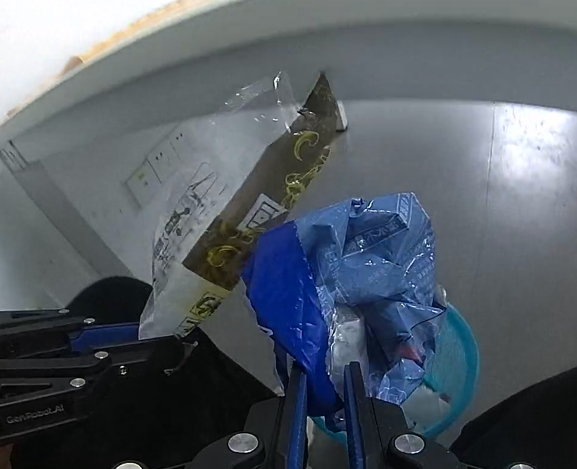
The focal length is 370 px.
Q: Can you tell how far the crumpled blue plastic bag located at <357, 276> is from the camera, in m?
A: The photo places the crumpled blue plastic bag located at <357, 276> at a depth of 0.135 meters.
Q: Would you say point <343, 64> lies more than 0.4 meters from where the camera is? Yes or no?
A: No
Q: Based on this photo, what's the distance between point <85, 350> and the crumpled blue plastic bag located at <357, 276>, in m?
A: Point <85, 350> and the crumpled blue plastic bag located at <357, 276> sit about 0.137 meters from each other.
